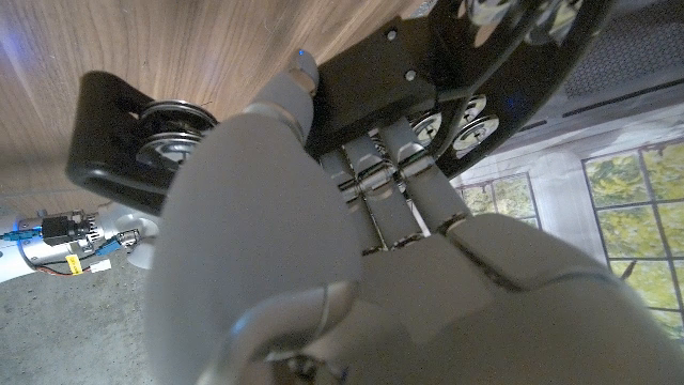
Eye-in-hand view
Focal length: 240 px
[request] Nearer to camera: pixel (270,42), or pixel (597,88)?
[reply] pixel (270,42)
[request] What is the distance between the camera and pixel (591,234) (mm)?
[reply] 359
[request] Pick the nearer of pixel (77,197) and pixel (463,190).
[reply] pixel (463,190)
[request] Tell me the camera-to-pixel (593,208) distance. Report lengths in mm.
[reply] 354
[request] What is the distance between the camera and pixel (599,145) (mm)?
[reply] 343
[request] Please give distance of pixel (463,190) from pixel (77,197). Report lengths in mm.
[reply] 851
